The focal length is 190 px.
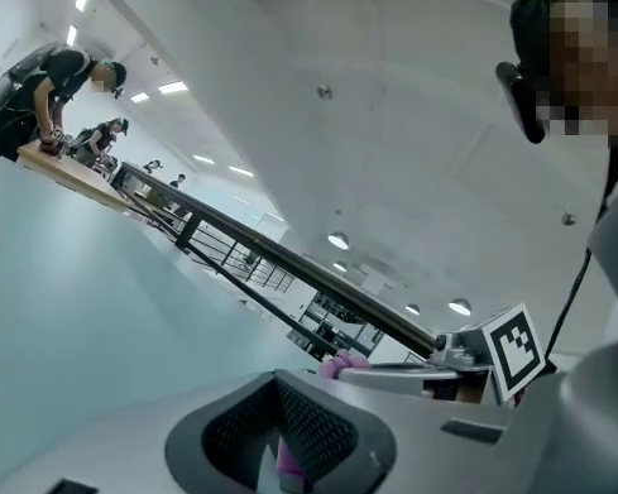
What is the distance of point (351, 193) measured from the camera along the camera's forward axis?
410.2 centimetres

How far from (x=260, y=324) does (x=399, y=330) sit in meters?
0.48

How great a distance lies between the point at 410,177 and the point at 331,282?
310.7 centimetres

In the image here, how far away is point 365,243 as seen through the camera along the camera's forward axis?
17.386ft

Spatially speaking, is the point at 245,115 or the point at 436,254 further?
the point at 436,254

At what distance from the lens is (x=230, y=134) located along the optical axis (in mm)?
2438

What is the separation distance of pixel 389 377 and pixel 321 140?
3.82 meters

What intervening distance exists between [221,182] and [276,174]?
11.223 feet

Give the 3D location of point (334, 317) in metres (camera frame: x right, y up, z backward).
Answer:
(0.925, -2.440, -6.400)

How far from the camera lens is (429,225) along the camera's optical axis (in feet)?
11.63

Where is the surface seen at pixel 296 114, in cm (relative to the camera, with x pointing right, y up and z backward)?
(-14.0, 212.2, -279.7)

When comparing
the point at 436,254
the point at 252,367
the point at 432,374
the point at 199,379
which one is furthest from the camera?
the point at 436,254

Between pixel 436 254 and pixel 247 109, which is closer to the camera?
pixel 247 109

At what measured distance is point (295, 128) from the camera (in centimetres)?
299.4

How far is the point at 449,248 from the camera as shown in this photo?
3610 mm

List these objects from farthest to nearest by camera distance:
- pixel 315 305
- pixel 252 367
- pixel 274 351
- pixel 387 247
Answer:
pixel 315 305
pixel 387 247
pixel 274 351
pixel 252 367

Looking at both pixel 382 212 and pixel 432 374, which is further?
pixel 382 212

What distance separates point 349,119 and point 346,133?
261 mm

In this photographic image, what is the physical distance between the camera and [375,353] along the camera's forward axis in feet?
19.47

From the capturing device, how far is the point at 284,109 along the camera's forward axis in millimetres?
2629

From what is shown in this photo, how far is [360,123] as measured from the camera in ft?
8.92

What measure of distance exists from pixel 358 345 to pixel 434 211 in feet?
16.01

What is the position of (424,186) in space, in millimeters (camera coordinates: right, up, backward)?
(1907, 1025, -2995)
